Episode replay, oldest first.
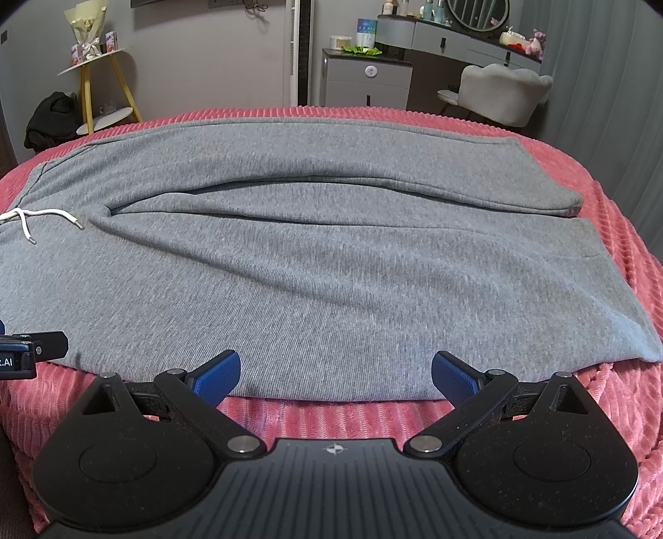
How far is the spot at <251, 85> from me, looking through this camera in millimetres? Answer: Around 1644 mm
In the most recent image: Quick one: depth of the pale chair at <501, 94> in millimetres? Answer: Around 1151 mm
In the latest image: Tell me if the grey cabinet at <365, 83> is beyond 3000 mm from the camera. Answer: No
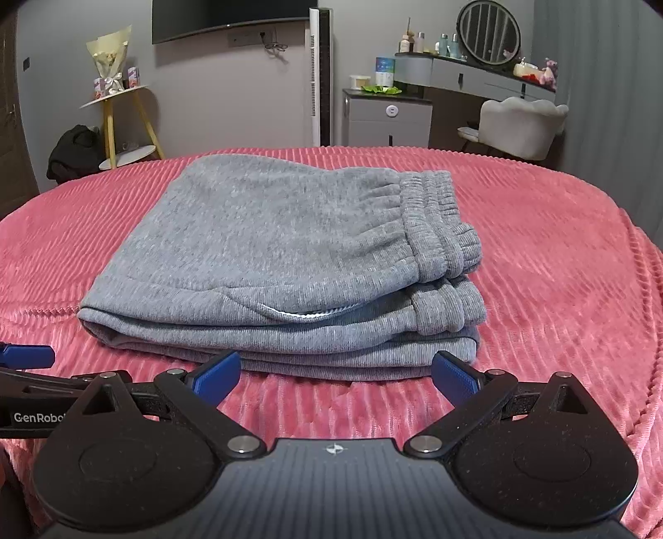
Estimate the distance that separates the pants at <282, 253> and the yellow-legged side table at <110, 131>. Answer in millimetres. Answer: Around 1843 mm
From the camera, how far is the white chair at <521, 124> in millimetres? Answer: Around 1156 mm
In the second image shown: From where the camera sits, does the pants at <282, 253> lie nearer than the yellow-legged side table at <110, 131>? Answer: Yes
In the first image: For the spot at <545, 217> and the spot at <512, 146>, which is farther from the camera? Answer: The spot at <512, 146>
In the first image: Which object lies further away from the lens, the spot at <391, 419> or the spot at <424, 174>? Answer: The spot at <424, 174>
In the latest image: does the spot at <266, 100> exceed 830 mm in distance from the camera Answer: Yes
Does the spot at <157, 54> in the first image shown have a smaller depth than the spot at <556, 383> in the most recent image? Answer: No
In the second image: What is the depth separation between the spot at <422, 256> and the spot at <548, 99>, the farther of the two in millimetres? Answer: Around 1016 mm
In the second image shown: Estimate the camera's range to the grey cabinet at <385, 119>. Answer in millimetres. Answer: Around 1409 mm
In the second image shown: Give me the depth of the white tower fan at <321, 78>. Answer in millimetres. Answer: Around 1415 mm
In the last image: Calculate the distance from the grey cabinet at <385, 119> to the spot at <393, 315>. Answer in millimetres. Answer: Around 1484 mm
